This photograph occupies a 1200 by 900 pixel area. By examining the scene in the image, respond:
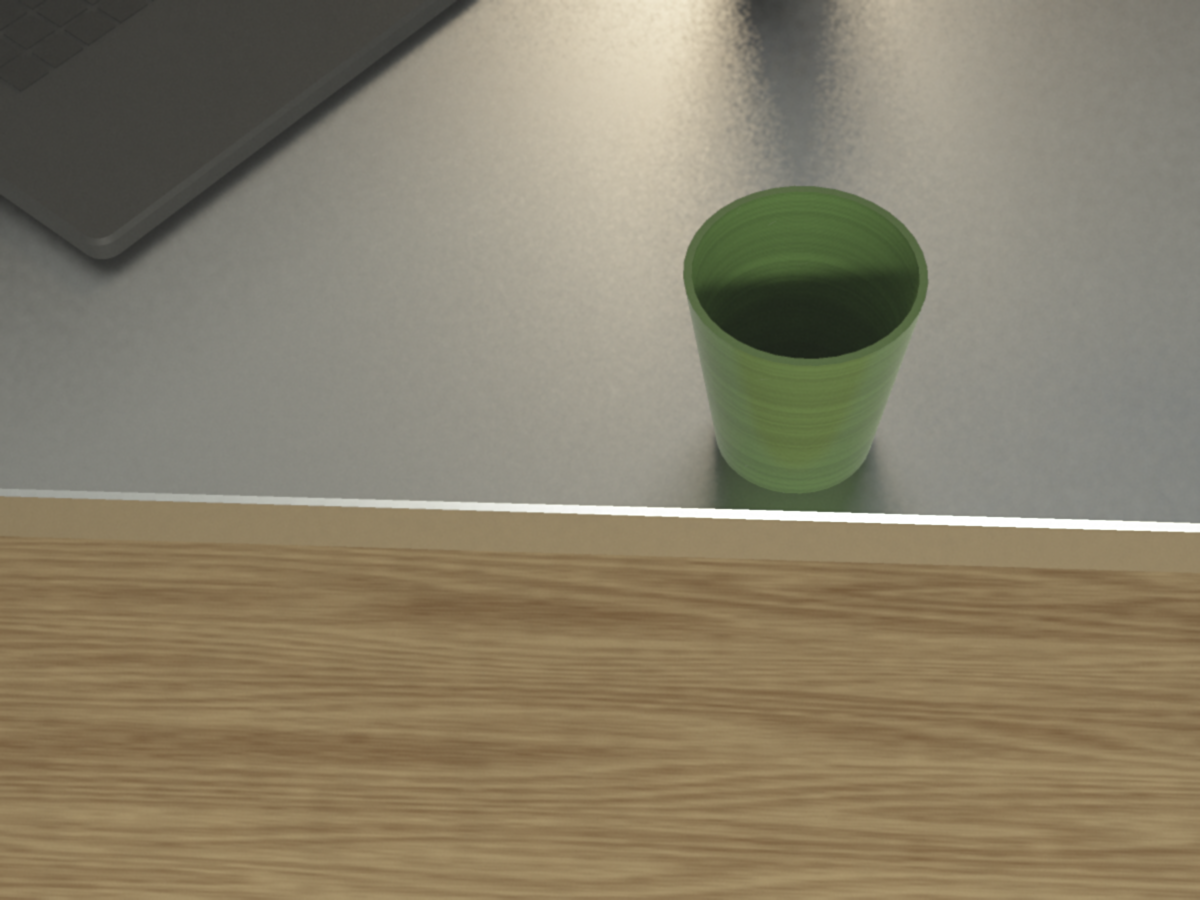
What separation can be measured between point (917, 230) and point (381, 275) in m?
0.22

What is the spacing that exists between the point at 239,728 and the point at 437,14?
92.1cm

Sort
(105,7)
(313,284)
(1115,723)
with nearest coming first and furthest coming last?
(313,284) < (105,7) < (1115,723)

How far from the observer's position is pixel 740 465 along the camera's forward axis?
781 mm

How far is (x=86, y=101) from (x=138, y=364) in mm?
144

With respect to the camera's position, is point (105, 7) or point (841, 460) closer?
point (841, 460)

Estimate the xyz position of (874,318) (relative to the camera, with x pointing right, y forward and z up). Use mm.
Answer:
(100, 774, 48)

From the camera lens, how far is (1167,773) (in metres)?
1.69

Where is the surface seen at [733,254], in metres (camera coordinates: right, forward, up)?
(0.048, 0.764, 0.071)

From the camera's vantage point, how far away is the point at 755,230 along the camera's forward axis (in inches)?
30.05

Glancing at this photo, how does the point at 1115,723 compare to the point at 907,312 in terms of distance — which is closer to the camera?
the point at 907,312

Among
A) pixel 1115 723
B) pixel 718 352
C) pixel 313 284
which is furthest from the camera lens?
pixel 1115 723

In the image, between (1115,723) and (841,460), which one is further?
(1115,723)

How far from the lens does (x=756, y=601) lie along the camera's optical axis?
1800mm

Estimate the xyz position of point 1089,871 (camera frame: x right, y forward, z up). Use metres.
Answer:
(0.379, 1.638, -0.326)

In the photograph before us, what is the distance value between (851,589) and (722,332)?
1.11 meters

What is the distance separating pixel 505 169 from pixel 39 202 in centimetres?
19.2

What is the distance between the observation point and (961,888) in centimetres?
163.2

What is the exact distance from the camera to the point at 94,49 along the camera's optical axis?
0.93 m

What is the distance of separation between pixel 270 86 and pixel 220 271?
9.8 cm

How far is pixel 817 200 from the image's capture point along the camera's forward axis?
2.485 feet

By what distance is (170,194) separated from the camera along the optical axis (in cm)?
87.1

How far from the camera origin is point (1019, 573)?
1.81m
